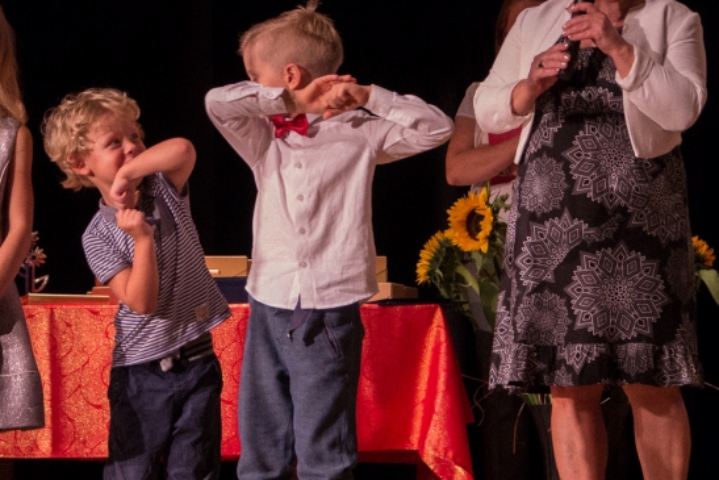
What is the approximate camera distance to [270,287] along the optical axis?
517cm

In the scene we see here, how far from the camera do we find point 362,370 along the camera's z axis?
688 cm

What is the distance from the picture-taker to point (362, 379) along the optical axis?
22.5 feet

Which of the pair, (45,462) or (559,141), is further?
(45,462)

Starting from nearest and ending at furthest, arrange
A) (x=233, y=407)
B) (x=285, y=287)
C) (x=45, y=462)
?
(x=285, y=287) → (x=233, y=407) → (x=45, y=462)

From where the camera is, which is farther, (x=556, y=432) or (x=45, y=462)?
(x=45, y=462)

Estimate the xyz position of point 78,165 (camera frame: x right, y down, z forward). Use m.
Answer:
(-0.56, -0.15, 5.75)

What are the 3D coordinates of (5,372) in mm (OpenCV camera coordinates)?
(-661, 248, 5440)

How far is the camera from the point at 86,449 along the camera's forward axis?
6.84m

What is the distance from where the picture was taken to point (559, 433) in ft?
17.7

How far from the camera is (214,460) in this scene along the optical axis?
5692mm

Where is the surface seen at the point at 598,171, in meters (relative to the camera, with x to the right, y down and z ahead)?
(0.43, -0.12, 5.23)

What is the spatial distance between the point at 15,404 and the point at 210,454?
465mm

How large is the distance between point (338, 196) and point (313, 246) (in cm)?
12

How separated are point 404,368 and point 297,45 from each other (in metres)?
1.83

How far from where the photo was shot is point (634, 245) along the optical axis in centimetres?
519

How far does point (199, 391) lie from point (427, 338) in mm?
1387

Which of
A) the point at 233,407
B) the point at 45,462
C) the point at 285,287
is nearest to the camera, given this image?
the point at 285,287

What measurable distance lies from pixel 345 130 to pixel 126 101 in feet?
2.17

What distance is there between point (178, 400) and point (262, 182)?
1.67 feet

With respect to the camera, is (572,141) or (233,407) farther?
(233,407)

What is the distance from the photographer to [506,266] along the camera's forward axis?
5459 millimetres

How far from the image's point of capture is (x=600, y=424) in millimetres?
5396
